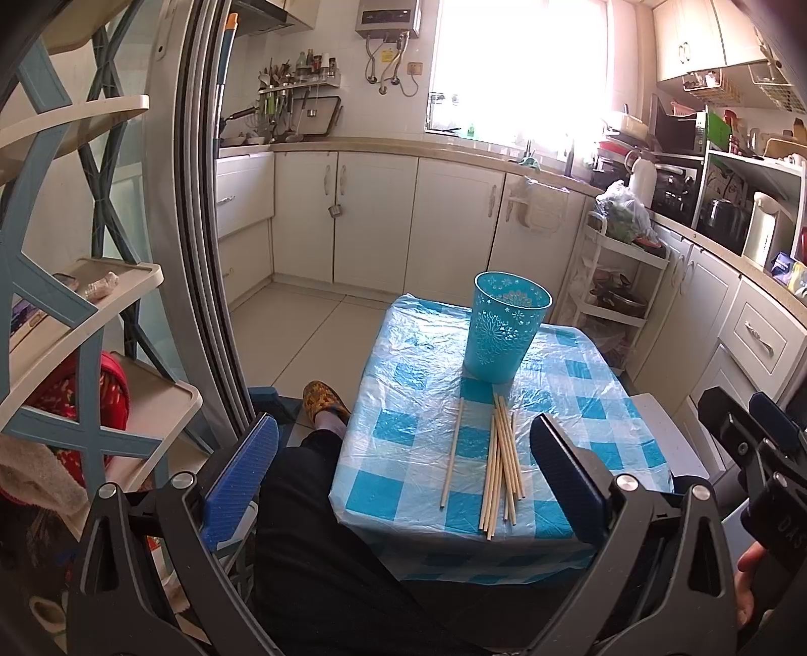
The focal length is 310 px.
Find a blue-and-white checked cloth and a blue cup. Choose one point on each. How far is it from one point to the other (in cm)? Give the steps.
Blue-and-white checked cloth: at (393, 461), depth ≈ 37.2 cm
Blue cup: at (511, 306), depth ≈ 43.2 cm
Offset in the image plane ≈ 26.3 cm
Depth offset = 43.2 − 37.2 = 6.0 cm
Distance = √(offset in the image plane² + depth offset²) = √(26.3² + 6.0²) = 27.0 cm
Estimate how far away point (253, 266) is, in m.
1.44
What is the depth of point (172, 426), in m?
0.27
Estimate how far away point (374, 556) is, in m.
0.30
